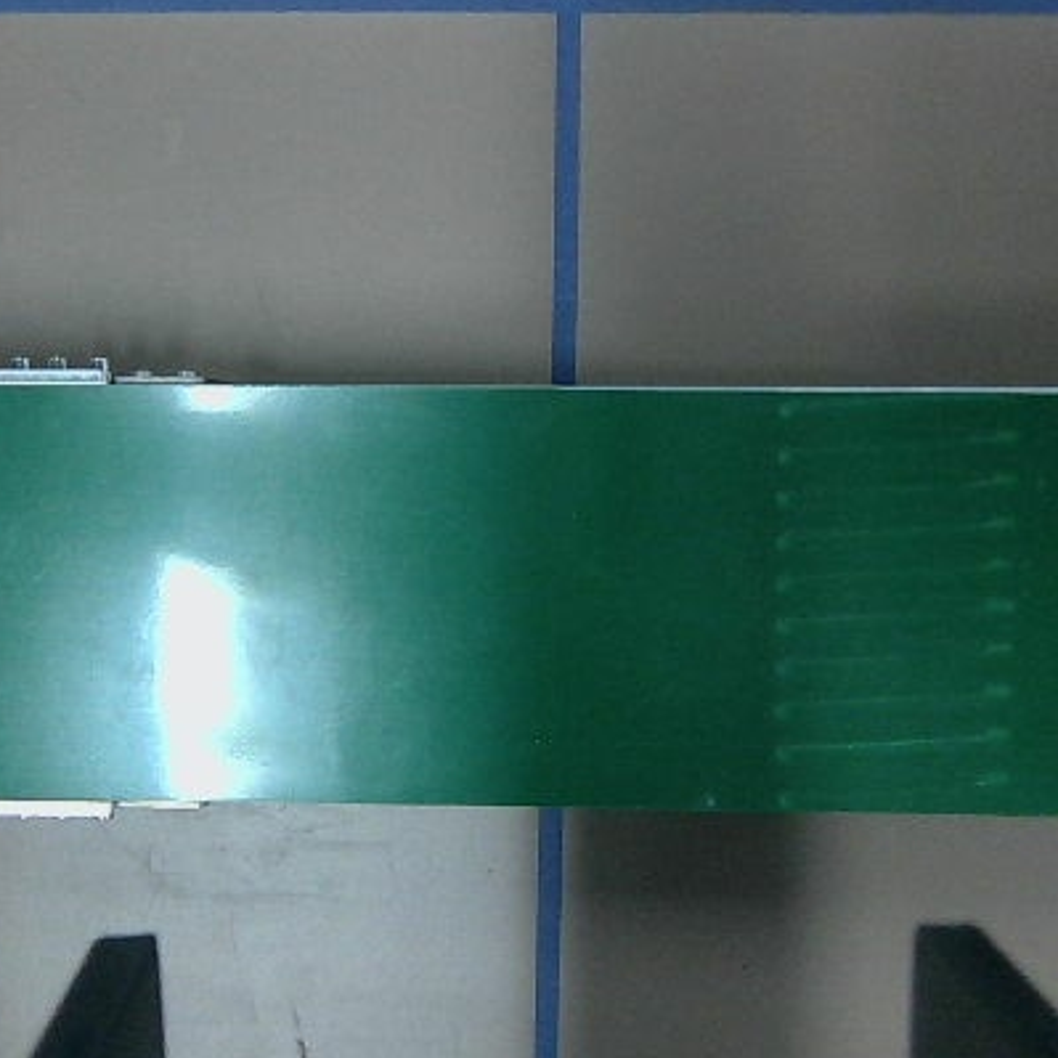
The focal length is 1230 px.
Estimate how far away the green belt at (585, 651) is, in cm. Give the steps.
Actual size ≈ 14.6 cm
Opposite edges: (584, 804), (587, 391)
Size in pixels = √((587 − 584)² + (804 − 391)²) = 413 px
Distance from the camera = focal length × actual size / size in pixels = 1230 × 14.6 / 413 = 43.5 cm
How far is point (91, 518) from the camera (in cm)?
43.8
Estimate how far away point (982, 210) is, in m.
0.490
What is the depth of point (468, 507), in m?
0.432
